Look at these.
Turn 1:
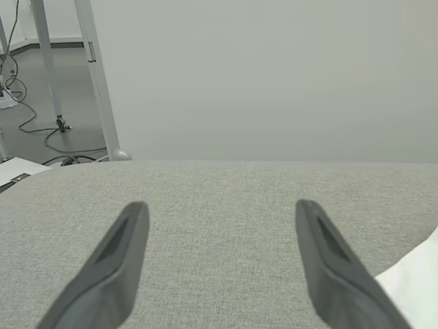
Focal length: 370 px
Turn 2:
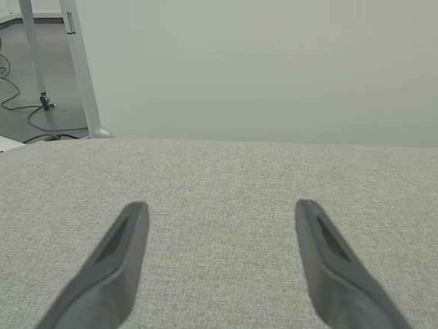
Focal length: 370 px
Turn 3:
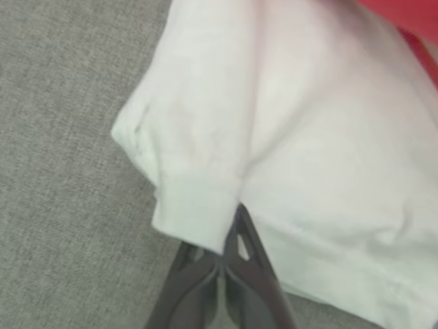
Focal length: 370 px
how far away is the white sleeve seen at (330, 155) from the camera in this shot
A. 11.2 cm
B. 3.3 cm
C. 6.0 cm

A. 11.2 cm

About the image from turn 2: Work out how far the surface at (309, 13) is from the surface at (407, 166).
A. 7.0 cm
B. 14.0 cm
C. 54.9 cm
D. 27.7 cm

D. 27.7 cm

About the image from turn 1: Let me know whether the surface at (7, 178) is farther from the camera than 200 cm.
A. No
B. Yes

A. No

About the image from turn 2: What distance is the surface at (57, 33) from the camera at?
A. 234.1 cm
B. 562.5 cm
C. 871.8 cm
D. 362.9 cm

A. 234.1 cm

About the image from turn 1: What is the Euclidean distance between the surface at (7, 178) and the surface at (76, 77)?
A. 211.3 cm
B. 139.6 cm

B. 139.6 cm

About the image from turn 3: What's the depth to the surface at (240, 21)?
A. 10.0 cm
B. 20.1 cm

A. 10.0 cm

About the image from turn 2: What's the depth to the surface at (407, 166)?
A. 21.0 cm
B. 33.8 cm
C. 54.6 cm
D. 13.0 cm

B. 33.8 cm

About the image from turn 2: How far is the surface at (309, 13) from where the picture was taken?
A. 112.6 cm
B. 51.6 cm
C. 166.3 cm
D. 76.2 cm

B. 51.6 cm

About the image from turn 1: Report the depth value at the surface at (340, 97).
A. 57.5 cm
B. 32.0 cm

A. 57.5 cm

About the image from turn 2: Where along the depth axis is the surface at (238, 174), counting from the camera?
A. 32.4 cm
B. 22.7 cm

A. 32.4 cm

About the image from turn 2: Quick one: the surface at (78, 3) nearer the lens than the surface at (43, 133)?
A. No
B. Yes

B. Yes

